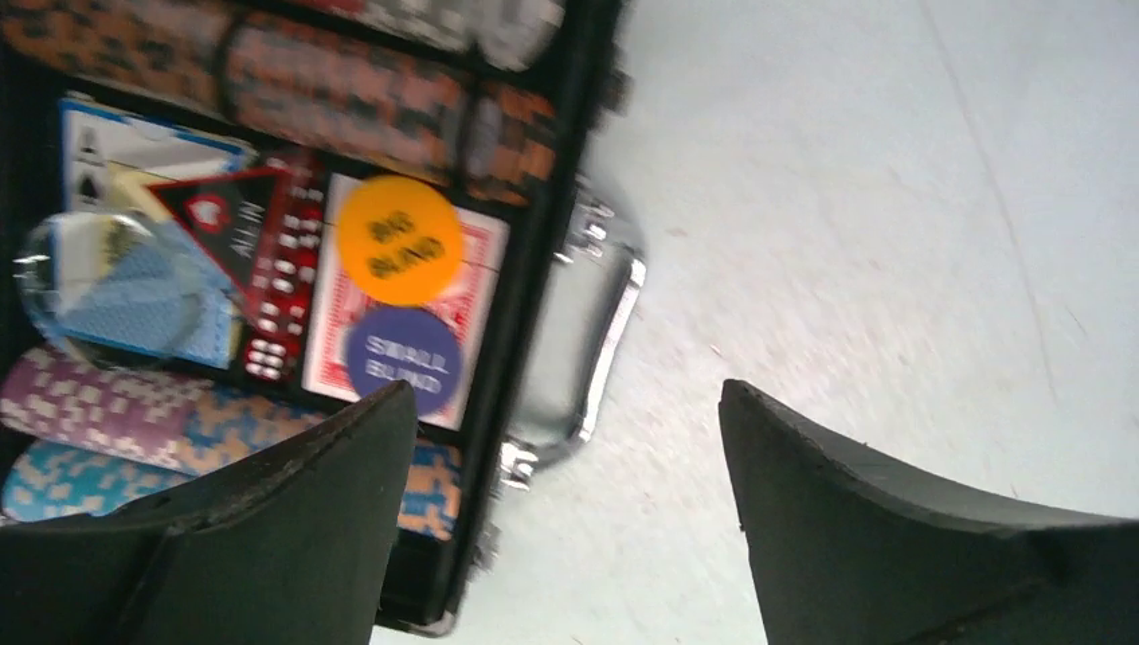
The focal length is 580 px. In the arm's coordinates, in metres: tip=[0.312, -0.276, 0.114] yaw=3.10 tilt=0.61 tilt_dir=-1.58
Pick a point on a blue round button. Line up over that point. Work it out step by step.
Blue round button: pixel (400, 341)
Spot straight below the gripper: (573, 302)
Gap right in the image: about -0.068 m
Gap up in the image: about -0.010 m
Image right, in the arm's axes = (cos(yaw), sin(yaw)) = (cos(3.10), sin(3.10)) = (-0.999, 0.042)
Image up, in the arm's axes = (-sin(yaw), cos(yaw)) = (-0.042, -0.999)
Move = gap right * image right + gap up * image up = -0.068 * (-0.999, 0.042) + (-0.010) * (-0.042, -0.999) = (0.068, 0.007) m
Goal = tip + move = (0.312, -0.276) + (0.068, 0.007) = (0.380, -0.269) m
Length of the move = sqrt(0.068^2 + 0.007^2) = 0.068 m
Lined up already (within 0.02 m)? 0.068 >= 0.02, so no
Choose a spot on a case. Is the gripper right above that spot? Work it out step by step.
Case: pixel (571, 276)
Spot straight below the gripper: (573, 302)
Gap right in the image: about -0.001 m
Gap up in the image: about 0.011 m
Image right, in the arm's axes = (cos(yaw), sin(yaw)) = (cos(3.10), sin(3.10)) = (-0.999, 0.042)
Image up, in the arm's axes = (-sin(yaw), cos(yaw)) = (-0.042, -0.999)
Move = gap right * image right + gap up * image up = -0.001 * (-0.999, 0.042) + 0.011 * (-0.042, -0.999) = (0.001, -0.011) m
Goal = tip + move = (0.312, -0.276) + (0.001, -0.011) = (0.313, -0.287) m
Length of the move = sqrt(0.001^2 + (-0.011)^2) = 0.011 m
Lined up (within 0.02 m)? 0.011 < 0.02, so yes
